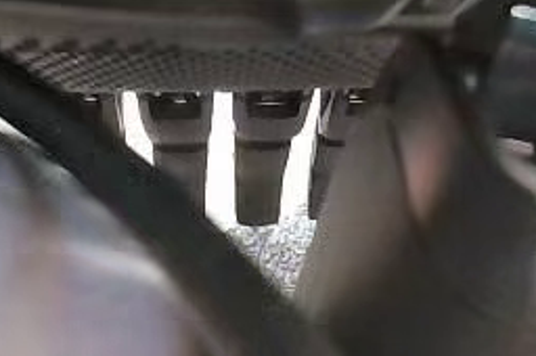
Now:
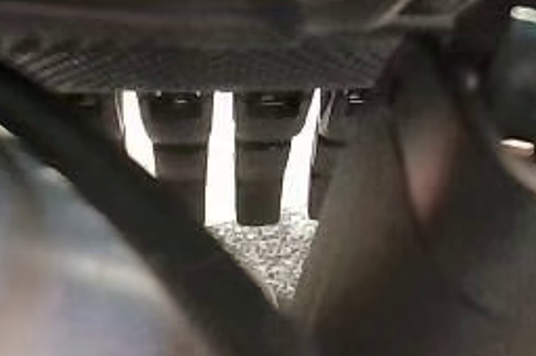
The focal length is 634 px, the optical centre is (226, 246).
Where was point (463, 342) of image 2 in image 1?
on the gripper
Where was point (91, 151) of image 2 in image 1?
on the gripper
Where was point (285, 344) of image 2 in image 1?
on the gripper
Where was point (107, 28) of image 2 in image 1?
on the gripper
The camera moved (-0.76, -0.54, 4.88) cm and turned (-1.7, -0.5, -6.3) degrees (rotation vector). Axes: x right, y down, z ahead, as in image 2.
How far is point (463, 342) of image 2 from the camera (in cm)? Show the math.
Same point in image 1: it moves with the camera, so can't triangulate
Depth by eye ~ 6.4 cm
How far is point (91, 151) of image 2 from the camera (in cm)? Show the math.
Same point in image 1: it moves with the camera, so can't triangulate
Depth by eye ~ 6.8 cm
